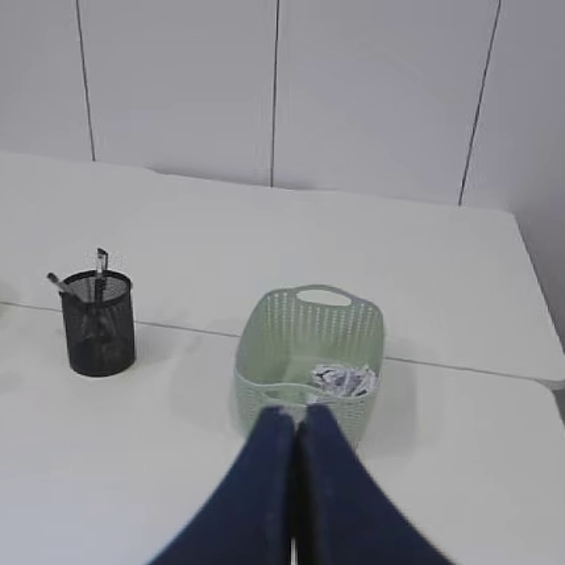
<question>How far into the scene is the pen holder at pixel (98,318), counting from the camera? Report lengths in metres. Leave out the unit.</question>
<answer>0.740</answer>
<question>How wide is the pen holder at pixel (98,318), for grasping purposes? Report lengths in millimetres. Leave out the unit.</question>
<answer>76</answer>
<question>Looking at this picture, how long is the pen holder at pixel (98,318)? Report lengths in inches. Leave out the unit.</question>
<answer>5.0</answer>
